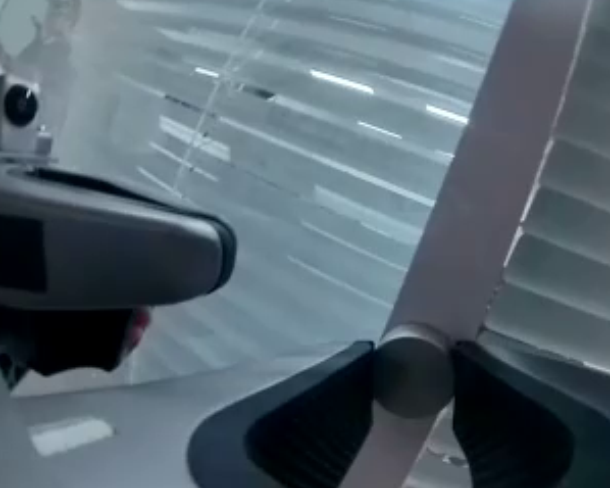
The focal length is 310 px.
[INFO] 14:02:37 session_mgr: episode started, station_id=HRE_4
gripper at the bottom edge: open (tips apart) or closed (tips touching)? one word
Open
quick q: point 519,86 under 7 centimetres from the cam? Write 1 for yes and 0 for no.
0
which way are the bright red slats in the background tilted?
The slats aren't red, they're pale grey-blue.
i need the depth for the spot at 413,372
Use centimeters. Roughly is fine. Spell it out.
eleven centimetres
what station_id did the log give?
The log gives the station_id as HRE_4.
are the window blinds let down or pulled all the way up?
The blinds are let down, with their slats covering the background.
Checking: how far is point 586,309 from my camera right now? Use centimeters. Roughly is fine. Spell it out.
eleven centimetres
